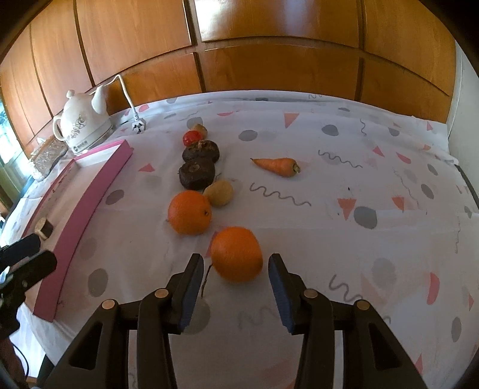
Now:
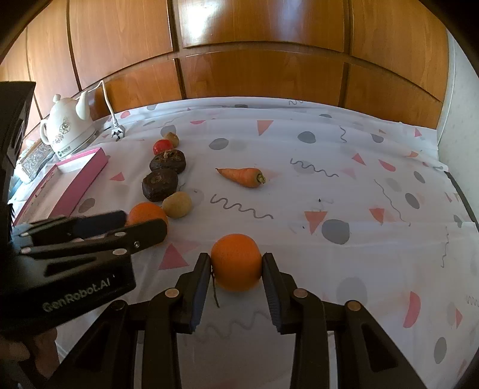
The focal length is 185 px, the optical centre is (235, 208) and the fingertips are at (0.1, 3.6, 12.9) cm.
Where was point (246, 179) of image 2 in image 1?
[284, 169]
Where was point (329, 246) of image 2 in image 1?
[361, 230]
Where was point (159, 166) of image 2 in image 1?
[193, 156]
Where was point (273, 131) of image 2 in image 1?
[299, 123]
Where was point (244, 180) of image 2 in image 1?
[281, 170]
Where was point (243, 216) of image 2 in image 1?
[283, 203]
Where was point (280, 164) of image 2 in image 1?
[309, 154]
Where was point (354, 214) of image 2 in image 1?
[379, 202]
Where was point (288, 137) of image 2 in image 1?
[313, 129]
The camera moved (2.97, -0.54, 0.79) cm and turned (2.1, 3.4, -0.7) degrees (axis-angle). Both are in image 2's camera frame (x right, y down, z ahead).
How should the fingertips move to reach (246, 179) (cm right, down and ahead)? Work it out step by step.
Match in image 1: (284, 169)
Lens distortion: small
With the camera's turn undone = (284, 169) rotated by (-2.1, -3.4, 0.7) degrees = (273, 177)
Parallax in x = 273 - 246 = 27 px
Pixels from centre = 273 - 235 = 38 px
Depth = (focal length * move right - pixels from centre * move ahead) / parallax = (185 * 2.97 - 38 * 0.79) / 27 = (549.45 - 30.02) / 27 = 519.43 / 27 = 19.2 cm
Right of the camera = (x - centre x) * depth / focal length = (246 - 235) * 19.2 / 185 = 1.1 cm
Down from the camera = (y - centre y) * depth / focal length = (179 - 208) * 19.2 / 185 = -3.0 cm
Offset = (right, down, depth) - fingertips = (1.1, -3.0, 19.2) - (0.1, 3.6, 12.9) = (1.0, -6.6, 6.3) cm
Between the fingers? no
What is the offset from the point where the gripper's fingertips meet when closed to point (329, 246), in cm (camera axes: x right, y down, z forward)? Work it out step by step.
Match in image 1: (361, 230)
Lens distortion: too large to triangulate
Depth ~ 14.5 cm
Right of the camera ~ 8.3 cm
Down from the camera ~ 3.3 cm
Offset = (right, down, depth) - fingertips = (8.3, 3.3, 14.5) - (0.1, 3.6, 12.9) = (8.2, -0.3, 1.6) cm
Between the fingers? no
